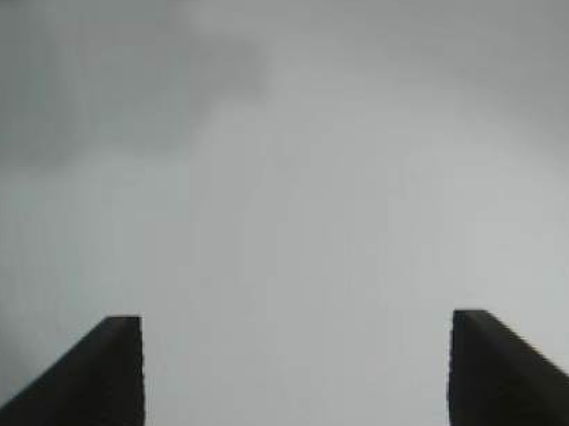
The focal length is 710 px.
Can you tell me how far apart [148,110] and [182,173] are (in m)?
0.028

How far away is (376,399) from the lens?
1.021 feet

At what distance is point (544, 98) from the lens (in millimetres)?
273

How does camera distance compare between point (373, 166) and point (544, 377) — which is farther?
point (373, 166)

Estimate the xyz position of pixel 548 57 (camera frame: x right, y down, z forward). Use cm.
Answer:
(10.1, -6.0, 26.9)

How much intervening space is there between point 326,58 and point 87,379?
0.202m

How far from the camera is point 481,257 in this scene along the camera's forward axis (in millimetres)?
295

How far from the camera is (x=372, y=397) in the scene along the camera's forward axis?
0.311m

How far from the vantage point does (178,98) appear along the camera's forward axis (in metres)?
0.280

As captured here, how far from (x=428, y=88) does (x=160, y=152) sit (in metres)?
0.110

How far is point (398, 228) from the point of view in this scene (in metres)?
0.292

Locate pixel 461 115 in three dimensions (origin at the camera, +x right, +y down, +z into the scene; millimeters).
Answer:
(70, -39, 277)

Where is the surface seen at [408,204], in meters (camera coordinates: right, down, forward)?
(0.050, -0.003, 0.288)

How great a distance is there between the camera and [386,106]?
10.97 inches

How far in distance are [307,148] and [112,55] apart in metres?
0.085

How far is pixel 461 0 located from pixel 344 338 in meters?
0.146

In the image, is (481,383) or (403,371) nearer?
(481,383)

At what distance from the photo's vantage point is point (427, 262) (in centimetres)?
29.7

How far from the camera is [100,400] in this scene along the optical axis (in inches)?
3.92
